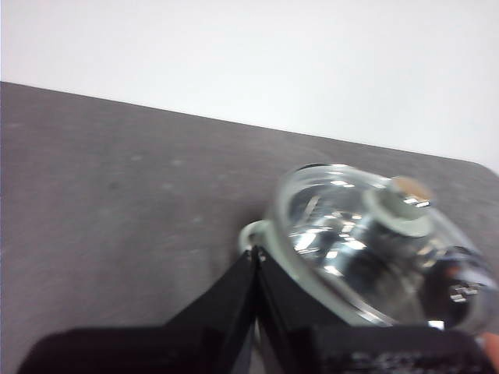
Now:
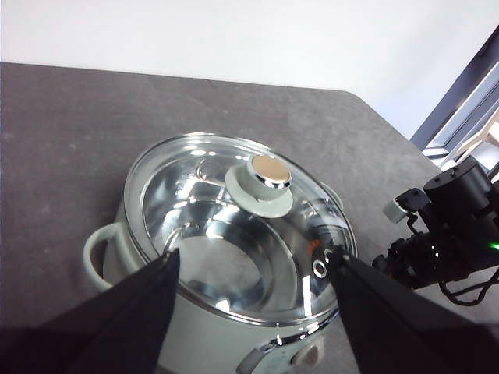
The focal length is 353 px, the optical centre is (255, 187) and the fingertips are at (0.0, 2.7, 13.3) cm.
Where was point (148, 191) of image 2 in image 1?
[293, 202]
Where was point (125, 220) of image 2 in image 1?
[274, 218]
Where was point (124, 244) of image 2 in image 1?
[272, 238]
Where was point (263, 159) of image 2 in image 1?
[405, 181]
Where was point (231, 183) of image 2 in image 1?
[373, 200]
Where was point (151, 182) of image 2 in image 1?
[296, 197]
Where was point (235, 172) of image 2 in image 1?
[375, 193]
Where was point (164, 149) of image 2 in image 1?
[307, 173]
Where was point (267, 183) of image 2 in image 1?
[408, 202]
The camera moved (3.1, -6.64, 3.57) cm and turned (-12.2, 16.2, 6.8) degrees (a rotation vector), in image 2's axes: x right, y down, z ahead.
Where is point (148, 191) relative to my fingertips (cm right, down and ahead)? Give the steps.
In image 1: (293, 202)
Lens distortion: small
Corrected for the turn = (293, 202) rotated by (12.2, -16.2, -6.8) degrees = (189, 127)
Shift in y = 127 - 191 = -64 px
Pixels from centre = 127 - 187 = -60 px
Depth = (focal length × move down - pixels from centre × move ahead) / shift = (353 × (-6.64) - (-60) × 3.57) / (-64) = (-2343.92 - (-214.2)) / (-64) = -2129.72 / (-64) = 33.3 cm
Right of the camera = (x - centre x) × depth / focal length = (148 - 255) × 33.3 / 353 = -10.1 cm
Down from the camera = (y - centre y) × depth / focal length = (191 - 187) × 33.3 / 353 = 0.4 cm
From the fingertips = (right, down, depth) - fingertips = (-10.1, 0.4, 33.3) - (0.0, 2.7, 13.3) = (-10.1, -2.3, 20.0) cm
Would the fingertips close on that exact spot? no
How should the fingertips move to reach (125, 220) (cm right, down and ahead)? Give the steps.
In image 1: (274, 218)
Lens distortion: small
Corrected for the turn = (274, 218) rotated by (12.2, -16.2, -6.8) degrees = (172, 146)
Shift in y = 146 - 220 = -74 px
Pixels from centre = 146 - 187 = -41 px
Depth = (focal length × move down - pixels from centre × move ahead) / shift = (353 × (-6.64) - (-41) × 3.57) / (-74) = (-2343.92 - (-146.37)) / (-74) = -2197.55 / (-74) = 29.7 cm
Right of the camera = (x - centre x) × depth / focal length = (125 - 255) × 29.7 / 353 = -10.9 cm
Down from the camera = (y - centre y) × depth / focal length = (220 - 187) × 29.7 / 353 = 2.8 cm
From the fingertips = (right, down, depth) - fingertips = (-10.9, 2.8, 29.7) - (0.0, 2.7, 13.3) = (-10.9, 0.1, 16.4) cm
Would the fingertips close on that exact spot? no
